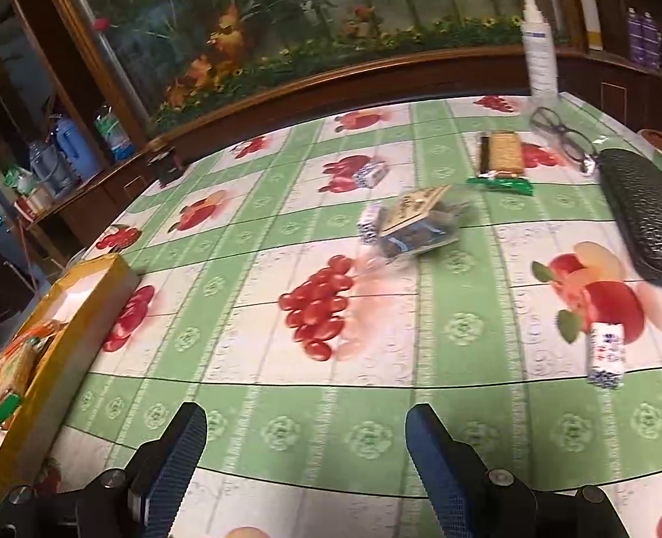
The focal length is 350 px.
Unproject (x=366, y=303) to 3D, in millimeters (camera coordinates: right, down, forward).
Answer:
(23, 22, 227)

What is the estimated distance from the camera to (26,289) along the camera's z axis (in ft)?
8.81

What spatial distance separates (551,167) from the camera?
29.1cm

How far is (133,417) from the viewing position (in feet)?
0.68

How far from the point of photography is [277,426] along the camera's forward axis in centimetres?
17.6

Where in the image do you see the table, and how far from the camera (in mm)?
(371,437), 158 mm

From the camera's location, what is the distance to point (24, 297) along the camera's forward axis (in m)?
2.65

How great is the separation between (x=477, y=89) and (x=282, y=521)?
1287 mm

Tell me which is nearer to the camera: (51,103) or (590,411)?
(590,411)

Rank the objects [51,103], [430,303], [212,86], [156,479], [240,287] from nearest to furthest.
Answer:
[156,479] → [430,303] → [240,287] → [212,86] → [51,103]

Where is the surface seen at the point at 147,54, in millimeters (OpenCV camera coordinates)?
(-726, -931, 1109)

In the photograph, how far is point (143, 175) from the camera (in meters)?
1.38

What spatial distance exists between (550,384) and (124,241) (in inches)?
20.64

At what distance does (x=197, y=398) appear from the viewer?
8.13 inches

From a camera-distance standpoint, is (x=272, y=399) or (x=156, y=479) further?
(x=272, y=399)

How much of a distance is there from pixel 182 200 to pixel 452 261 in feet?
1.39

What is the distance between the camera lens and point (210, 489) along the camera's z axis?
6.08 inches

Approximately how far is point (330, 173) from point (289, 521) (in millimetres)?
350
